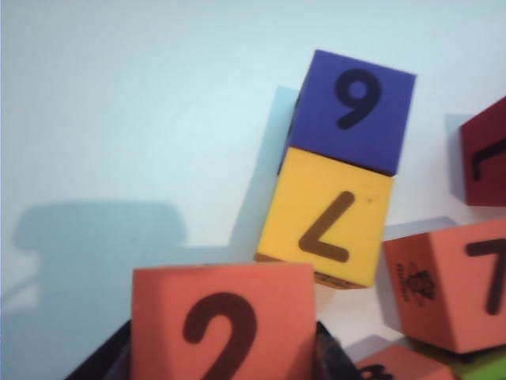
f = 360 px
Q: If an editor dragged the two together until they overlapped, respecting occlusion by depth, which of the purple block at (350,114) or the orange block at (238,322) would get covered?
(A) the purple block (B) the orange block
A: (A) the purple block
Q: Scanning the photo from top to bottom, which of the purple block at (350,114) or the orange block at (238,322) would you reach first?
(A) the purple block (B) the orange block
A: (A) the purple block
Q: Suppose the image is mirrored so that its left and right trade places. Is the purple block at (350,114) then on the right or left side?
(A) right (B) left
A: (B) left
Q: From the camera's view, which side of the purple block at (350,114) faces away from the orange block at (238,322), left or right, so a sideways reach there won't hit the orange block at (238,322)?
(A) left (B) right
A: (B) right
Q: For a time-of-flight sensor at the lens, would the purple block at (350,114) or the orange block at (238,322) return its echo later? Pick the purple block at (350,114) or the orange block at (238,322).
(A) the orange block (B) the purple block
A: (B) the purple block
